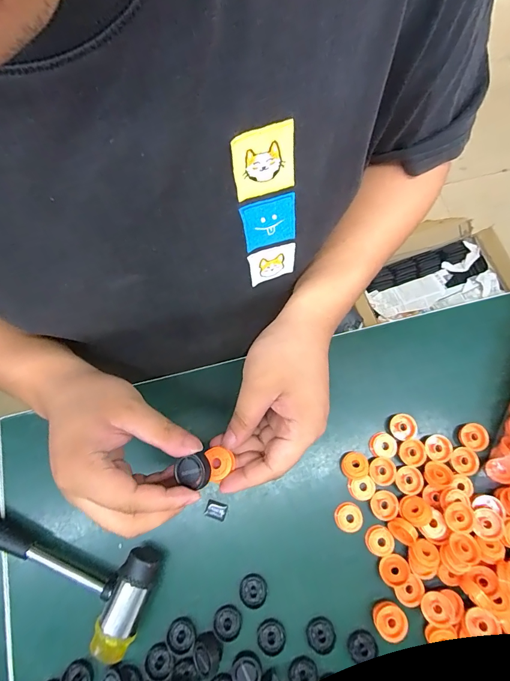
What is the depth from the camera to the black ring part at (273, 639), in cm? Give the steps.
Edge pixels: (271, 618), (271, 656)
Actual size parallel to the image plane ≈ 3.4 cm
Size in the image = 656 − 618 = 38 px
Focal length ≈ 360 px
Depth = focal length × actual size / size in the image = 360 × 3.4 / 38 = 32.2 cm
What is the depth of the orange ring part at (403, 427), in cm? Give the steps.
Edge pixels: (388, 427), (417, 427)
Actual size parallel to the image plane ≈ 2.9 cm
Size in the image = 417 − 388 = 29 px
Depth = focal length × actual size / size in the image = 360 × 2.9 / 29 = 36.0 cm
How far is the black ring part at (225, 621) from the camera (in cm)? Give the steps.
Edge pixels: (228, 604), (228, 642)
Actual size parallel to the image plane ≈ 3.4 cm
Size in the image = 642 − 604 = 38 px
Depth = focal length × actual size / size in the image = 360 × 3.4 / 38 = 32.2 cm
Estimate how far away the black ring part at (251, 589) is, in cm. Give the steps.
Edge pixels: (253, 573), (253, 609)
Actual size parallel to the image plane ≈ 3.2 cm
Size in the image = 609 − 573 = 36 px
Depth = focal length × actual size / size in the image = 360 × 3.2 / 36 = 32.0 cm
